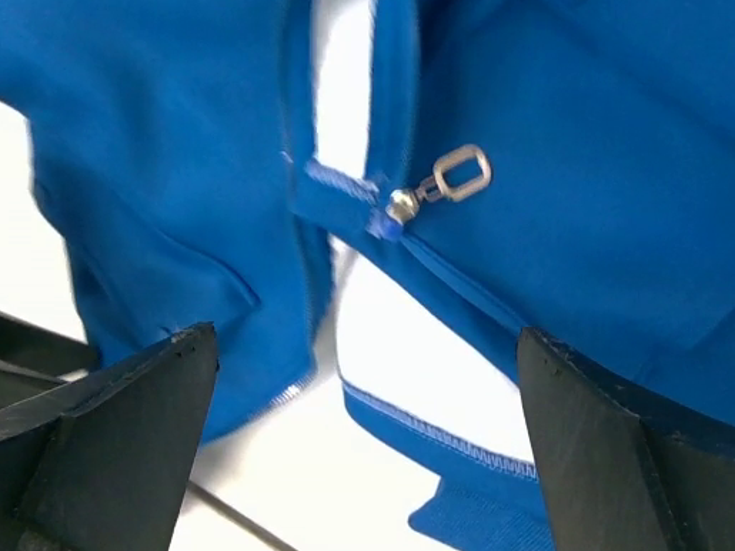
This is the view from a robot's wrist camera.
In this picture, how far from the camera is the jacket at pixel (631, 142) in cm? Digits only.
22.8

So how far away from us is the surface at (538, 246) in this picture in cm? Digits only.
24.4

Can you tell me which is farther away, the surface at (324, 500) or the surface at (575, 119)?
surface at (324, 500)

